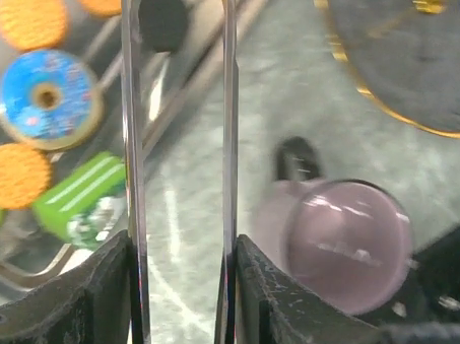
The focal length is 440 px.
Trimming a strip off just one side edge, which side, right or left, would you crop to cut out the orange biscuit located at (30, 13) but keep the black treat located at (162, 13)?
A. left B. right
A.
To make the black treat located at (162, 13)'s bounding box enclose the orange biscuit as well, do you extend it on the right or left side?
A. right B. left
B.
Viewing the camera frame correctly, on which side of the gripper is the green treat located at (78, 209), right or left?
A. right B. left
B.
